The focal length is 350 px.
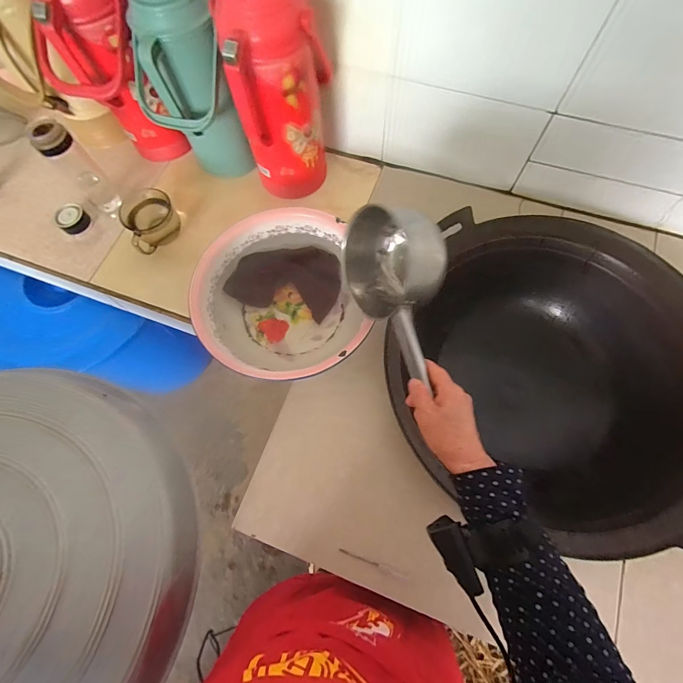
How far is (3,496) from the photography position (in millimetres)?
425

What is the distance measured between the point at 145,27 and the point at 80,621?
2.797 ft

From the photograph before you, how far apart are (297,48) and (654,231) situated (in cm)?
79.6

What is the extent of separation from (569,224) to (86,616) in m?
0.960

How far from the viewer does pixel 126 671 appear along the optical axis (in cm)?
39.7

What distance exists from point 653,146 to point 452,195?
0.351m

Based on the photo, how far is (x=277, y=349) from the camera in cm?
66.5

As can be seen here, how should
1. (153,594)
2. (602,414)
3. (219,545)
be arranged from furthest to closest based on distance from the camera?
(219,545)
(602,414)
(153,594)

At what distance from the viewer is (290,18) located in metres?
0.563

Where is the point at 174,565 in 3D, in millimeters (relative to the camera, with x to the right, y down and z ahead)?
(-218, 292, 459)

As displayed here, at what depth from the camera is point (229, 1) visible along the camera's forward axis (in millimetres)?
499

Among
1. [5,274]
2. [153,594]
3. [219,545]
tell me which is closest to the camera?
[153,594]

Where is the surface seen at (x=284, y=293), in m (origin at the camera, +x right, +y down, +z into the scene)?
(-0.112, -0.096, 0.694)

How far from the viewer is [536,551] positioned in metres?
0.326

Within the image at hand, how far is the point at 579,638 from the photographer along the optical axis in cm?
29.2

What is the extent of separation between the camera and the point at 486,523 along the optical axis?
1.136 ft

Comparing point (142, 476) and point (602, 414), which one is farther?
point (602, 414)

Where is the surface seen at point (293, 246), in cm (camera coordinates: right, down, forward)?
(-9.9, -19.5, 72.2)

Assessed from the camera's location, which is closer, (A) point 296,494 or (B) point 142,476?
(B) point 142,476

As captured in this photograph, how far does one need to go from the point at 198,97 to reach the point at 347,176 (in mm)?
338

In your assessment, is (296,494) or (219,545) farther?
(219,545)

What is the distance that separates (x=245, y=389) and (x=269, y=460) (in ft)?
2.542

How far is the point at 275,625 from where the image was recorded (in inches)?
17.97
